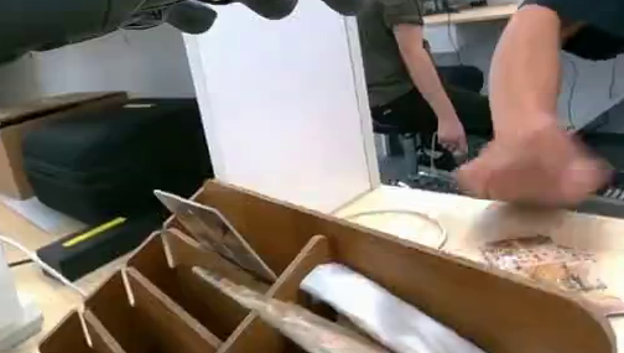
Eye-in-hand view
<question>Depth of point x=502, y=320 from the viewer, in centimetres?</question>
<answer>Approx. 15.5 cm</answer>
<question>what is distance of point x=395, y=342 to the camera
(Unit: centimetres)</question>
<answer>Approx. 16.6 cm</answer>
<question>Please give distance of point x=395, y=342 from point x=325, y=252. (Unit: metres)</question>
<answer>Approx. 0.043 m</answer>
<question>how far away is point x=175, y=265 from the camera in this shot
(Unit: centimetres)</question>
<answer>Approx. 26.4 cm</answer>
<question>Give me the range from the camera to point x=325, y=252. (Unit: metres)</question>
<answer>Approx. 0.197 m</answer>
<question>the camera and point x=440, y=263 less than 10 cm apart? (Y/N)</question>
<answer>N</answer>
